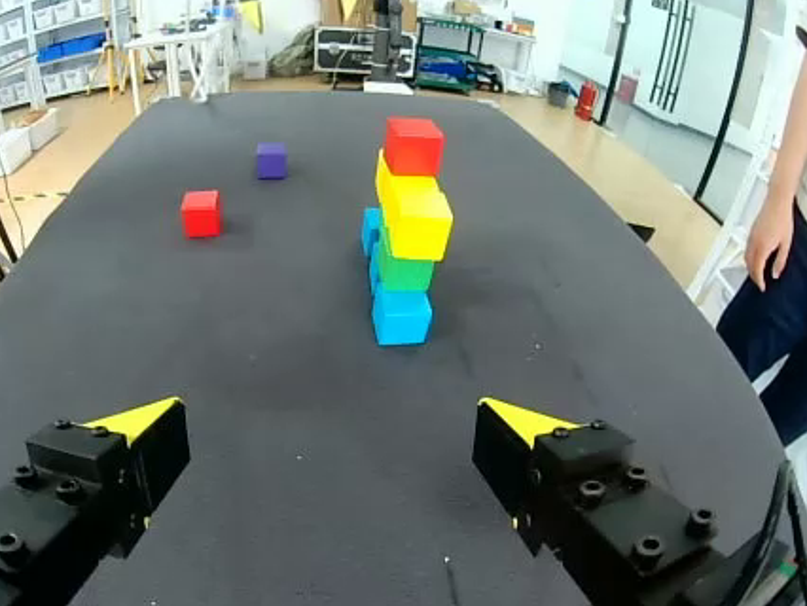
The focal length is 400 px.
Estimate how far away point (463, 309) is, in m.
0.28
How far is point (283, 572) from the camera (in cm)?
14.1
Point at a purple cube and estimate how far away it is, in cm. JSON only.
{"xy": [271, 154], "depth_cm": 40.6}
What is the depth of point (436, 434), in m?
0.20
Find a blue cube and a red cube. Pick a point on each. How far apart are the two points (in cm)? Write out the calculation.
Blue cube: at (402, 315), depth ≈ 24.1 cm
Red cube: at (415, 141), depth ≈ 23.3 cm
Gap across the image ≈ 10.6 cm
Depth gap = 24.1 − 23.3 = 0.8 cm
Total distance = √(gap across the image² + depth gap²) = √(10.6² + 0.8²) = 10.6 cm
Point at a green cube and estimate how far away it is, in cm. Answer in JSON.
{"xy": [398, 273], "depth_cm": 23.8}
